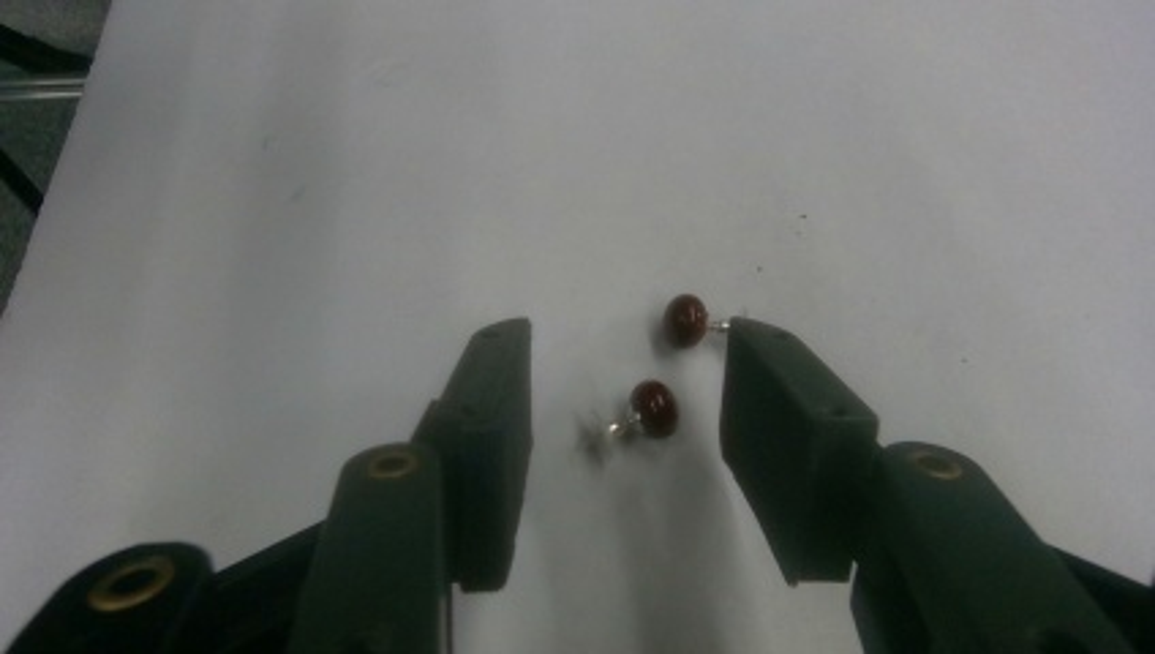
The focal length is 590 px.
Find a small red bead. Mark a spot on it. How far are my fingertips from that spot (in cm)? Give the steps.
Where the fingertips would meet: pixel (623, 361), depth ~ 11.2 cm
Small red bead: pixel (652, 399), depth ~ 11.4 cm
Ahead = object depth - fingertip depth = 11.4 - 11.2 = 0.2 cm
Right of the fingertips ~ 0.6 cm
Down from the fingertips ~ 0.7 cm
Straight-line distance = sqrt(ahead**2 + right**2 + down**2) = sqrt(0.2**2 + 0.6**2 + 0.7**2) = 0.9 cm
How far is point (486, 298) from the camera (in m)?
0.130
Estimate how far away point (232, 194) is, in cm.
13.9
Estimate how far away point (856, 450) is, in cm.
6.8
